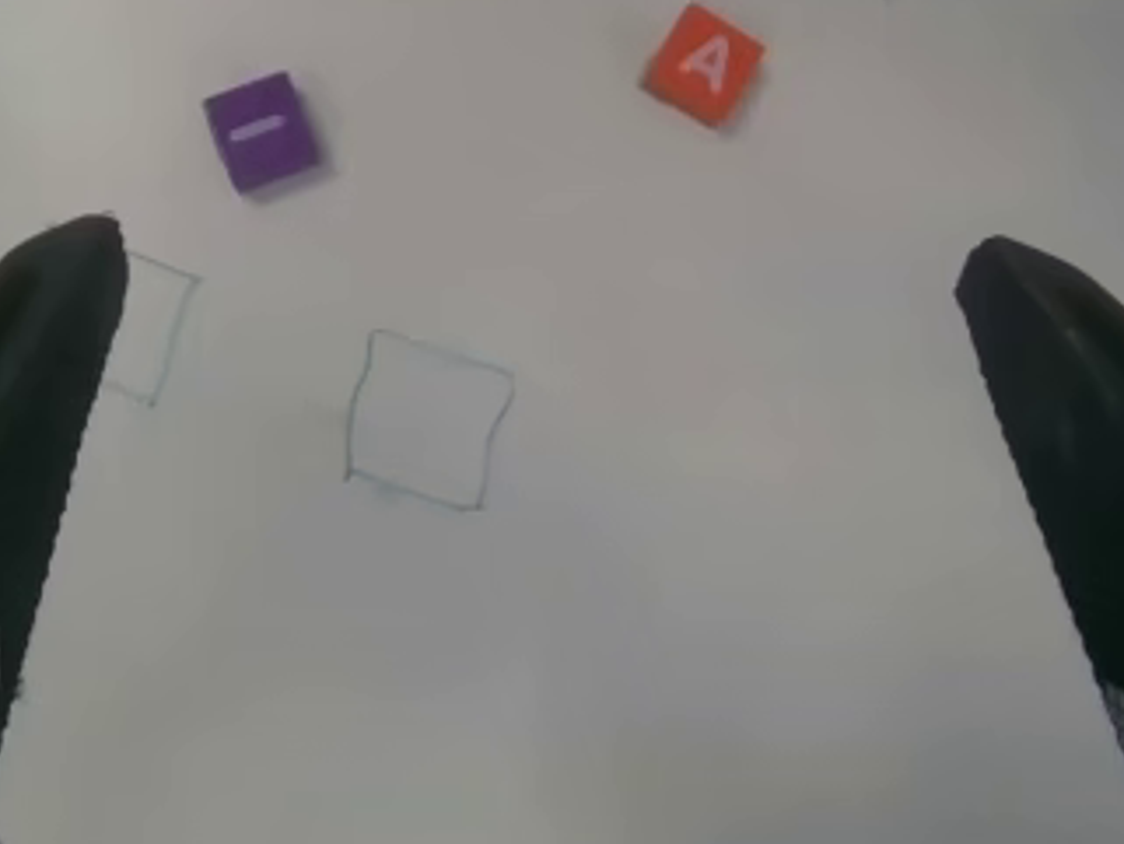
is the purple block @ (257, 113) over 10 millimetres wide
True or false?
True
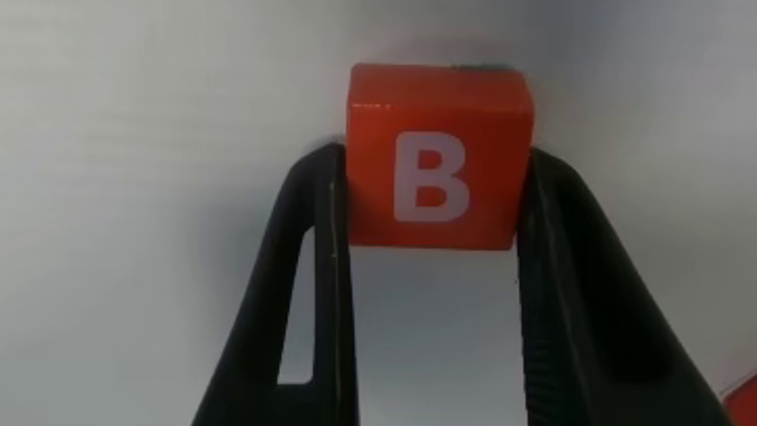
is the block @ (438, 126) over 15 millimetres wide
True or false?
True
